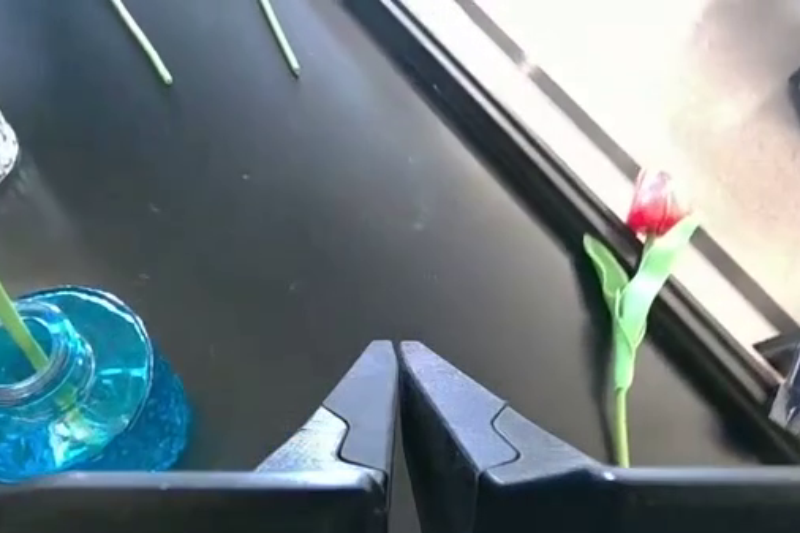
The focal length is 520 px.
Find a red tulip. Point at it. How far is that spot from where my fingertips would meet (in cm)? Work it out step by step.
Where the fingertips would meet: at (407, 368), depth ~ 10.9 cm
Red tulip: at (653, 201), depth ~ 28.4 cm
Forward = object depth - fingertip depth = 28.4 - 10.9 = 17.5 cm
Right of the fingertips ~ 15.4 cm
Down from the fingertips ~ -6.2 cm
Straight-line distance = sqrt(forward**2 + right**2 + down**2) = sqrt(17.5**2 + 15.4**2 + (-6.2)**2) = 24.1 cm
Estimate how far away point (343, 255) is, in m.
0.287
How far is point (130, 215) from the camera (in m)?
0.280
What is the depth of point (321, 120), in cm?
33.0
